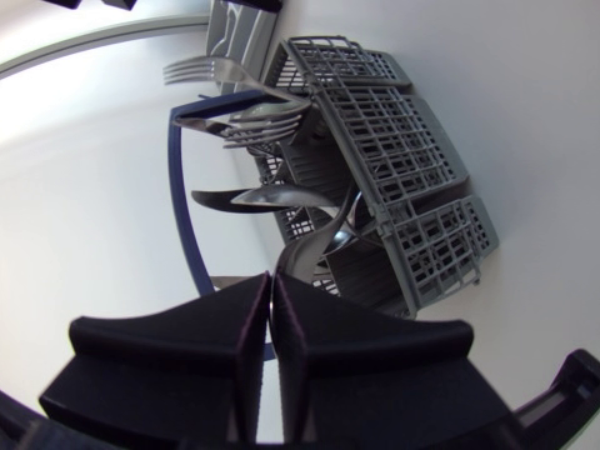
Input: Tell me how much more distant the spot at column 286, row 28 is than the spot at column 454, row 316. Answer in a sentence.
Output: It's 12.8 cm deeper.
Input: what depth is the spot at column 63, row 300 at
Tell me briefly.
Output: About 55.4 cm from the camera.
Input: Where along the depth axis is the spot at column 100, row 216, counting from the camera? Tell me briefly.
Output: 67.0 cm from the camera.
